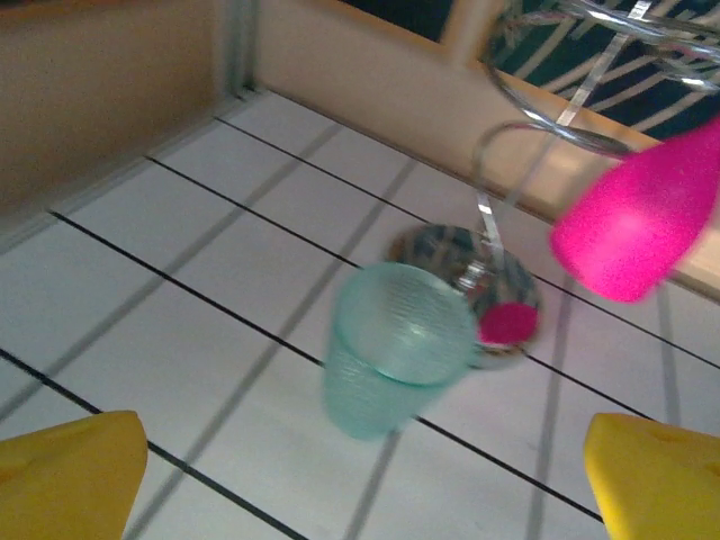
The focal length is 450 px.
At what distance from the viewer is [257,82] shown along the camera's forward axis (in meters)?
0.576

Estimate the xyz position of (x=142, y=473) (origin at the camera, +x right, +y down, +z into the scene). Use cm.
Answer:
(-4.6, 4.3, 9.4)

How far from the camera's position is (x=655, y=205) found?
27.3 cm

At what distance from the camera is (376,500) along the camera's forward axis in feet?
0.853

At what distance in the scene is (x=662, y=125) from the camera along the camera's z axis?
43.5 centimetres

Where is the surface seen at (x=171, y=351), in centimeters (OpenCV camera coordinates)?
(-12.2, 5.2, 29.1)

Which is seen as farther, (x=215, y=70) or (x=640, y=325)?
(x=215, y=70)

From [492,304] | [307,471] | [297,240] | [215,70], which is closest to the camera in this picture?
[307,471]

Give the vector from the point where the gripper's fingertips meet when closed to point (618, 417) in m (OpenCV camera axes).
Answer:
(0.048, -0.006, -0.009)

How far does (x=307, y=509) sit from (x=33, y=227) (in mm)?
284

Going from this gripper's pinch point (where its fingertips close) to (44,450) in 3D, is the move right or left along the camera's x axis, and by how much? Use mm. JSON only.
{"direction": "left", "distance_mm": 53}

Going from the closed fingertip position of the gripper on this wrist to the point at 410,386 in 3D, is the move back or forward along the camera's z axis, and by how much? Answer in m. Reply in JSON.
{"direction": "forward", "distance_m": 0.113}

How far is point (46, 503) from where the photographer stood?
6.6 cm

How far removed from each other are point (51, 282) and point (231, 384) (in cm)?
14.6

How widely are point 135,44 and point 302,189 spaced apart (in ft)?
0.687

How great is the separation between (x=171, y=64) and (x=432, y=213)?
12.59 inches

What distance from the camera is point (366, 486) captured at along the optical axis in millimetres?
264

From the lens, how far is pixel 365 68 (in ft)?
1.690

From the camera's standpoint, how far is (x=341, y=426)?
0.278 m

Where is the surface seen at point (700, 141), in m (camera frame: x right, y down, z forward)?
(0.196, -0.075, 0.253)

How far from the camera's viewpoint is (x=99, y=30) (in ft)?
1.254

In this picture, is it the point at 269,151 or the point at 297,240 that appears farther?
the point at 269,151

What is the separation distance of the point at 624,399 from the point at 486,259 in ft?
0.523

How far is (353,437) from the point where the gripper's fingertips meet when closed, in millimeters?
200

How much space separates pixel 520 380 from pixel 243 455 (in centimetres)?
21.2

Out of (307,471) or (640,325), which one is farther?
(640,325)

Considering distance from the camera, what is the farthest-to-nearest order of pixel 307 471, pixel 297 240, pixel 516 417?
pixel 297 240, pixel 516 417, pixel 307 471
